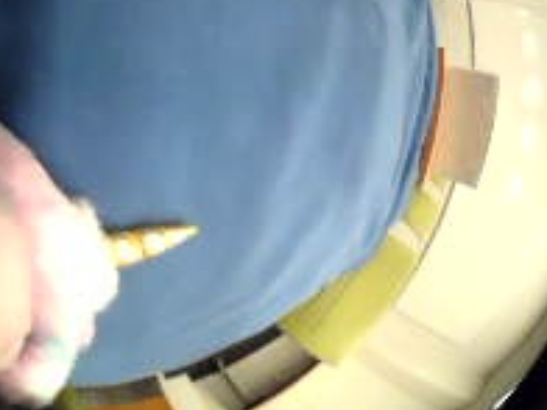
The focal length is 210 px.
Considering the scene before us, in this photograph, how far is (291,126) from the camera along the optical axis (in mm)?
80

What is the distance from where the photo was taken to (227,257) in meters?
0.093

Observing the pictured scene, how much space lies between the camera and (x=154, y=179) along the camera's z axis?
2.18 inches

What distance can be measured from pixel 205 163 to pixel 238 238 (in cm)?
4.0

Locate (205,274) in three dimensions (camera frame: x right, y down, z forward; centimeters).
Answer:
(-2.9, 3.2, 9.0)

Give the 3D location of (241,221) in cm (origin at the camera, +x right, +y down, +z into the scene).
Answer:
(-1.3, 0.7, 8.7)

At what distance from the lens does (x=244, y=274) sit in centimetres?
10.9

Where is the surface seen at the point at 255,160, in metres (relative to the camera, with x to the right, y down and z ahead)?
(-0.006, -0.016, 0.077)

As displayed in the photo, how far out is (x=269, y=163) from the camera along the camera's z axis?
0.081 meters

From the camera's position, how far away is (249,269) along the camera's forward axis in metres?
0.109

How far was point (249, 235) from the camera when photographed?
0.311 ft

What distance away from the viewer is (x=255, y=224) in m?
0.094

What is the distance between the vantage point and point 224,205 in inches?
3.06
